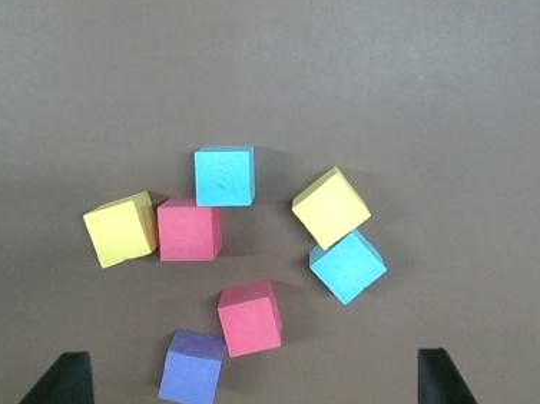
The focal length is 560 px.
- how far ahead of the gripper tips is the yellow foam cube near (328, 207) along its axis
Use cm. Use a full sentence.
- The along-axis distance from the fingertips to the yellow foam cube near (328, 207) works out to 42.3 centimetres.
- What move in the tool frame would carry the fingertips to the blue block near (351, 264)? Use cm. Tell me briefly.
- You'd move 7.8 centimetres right, 10.7 centimetres down and 42.3 centimetres forward.
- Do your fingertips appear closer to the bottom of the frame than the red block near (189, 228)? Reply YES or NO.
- YES.
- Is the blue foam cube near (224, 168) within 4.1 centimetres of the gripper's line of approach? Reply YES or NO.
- NO
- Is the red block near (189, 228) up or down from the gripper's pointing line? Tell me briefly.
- The gripper should go down.
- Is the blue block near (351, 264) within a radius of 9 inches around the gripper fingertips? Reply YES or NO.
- NO
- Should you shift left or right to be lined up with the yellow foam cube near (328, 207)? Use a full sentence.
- In the photo, the yellow foam cube near (328, 207) is found to the right of the gripper.
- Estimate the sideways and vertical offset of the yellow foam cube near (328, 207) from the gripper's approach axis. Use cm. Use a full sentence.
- It's 5.3 centimetres right and 4.4 centimetres down in the gripper's frame.
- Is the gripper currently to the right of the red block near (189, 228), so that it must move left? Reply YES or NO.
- YES
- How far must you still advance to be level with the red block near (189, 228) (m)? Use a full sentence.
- Only counting the approach direction, the red block near (189, 228) is forward of the fingertip plane by 0.426 metres.
